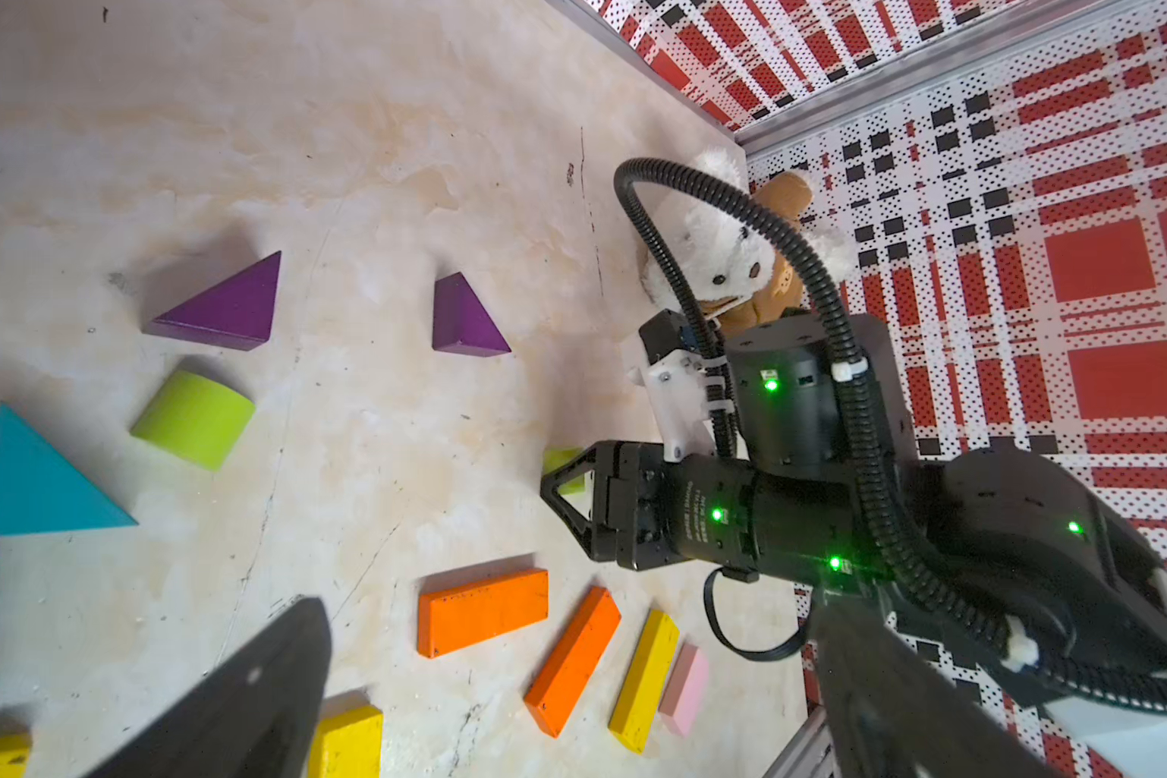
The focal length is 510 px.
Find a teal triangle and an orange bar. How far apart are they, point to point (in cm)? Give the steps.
Teal triangle: at (39, 498), depth ≈ 17.1 cm
Orange bar: at (464, 615), depth ≈ 29.7 cm
Difference across the image ≈ 15.4 cm
Depth difference = 29.7 - 17.1 = 12.6 cm
Distance = sqrt(difference across the image^2 + depth difference^2) = sqrt(15.4^2 + 12.6^2) = 19.9 cm
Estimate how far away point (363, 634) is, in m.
0.27
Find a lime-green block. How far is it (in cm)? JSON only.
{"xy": [196, 415], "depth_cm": 21.7}
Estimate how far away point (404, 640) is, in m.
0.28
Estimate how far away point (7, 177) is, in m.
0.20
